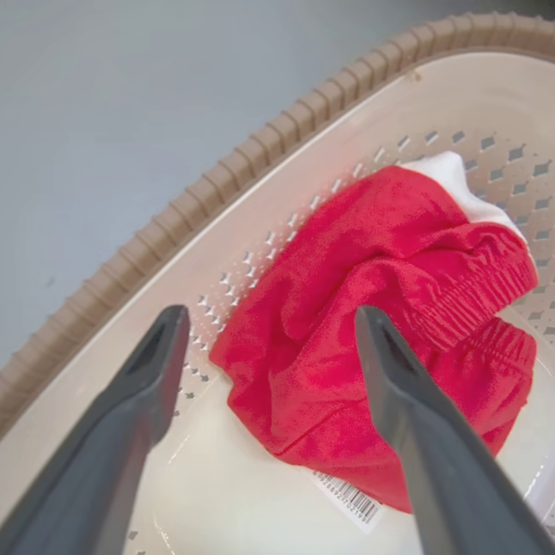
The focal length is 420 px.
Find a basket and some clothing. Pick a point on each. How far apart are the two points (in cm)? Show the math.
Basket: at (225, 186), depth ≈ 12.0 cm
Clothing: at (396, 284), depth ≈ 15.2 cm
Difference in the image plane ≈ 6.6 cm
Depth difference = 15.2 - 12.0 = 3.2 cm
Distance = √(difference in the image plane² + depth difference²) = √(6.6² + 3.2²) = 7.3 cm
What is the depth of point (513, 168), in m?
0.175
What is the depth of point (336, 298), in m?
0.166
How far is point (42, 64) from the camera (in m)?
0.320
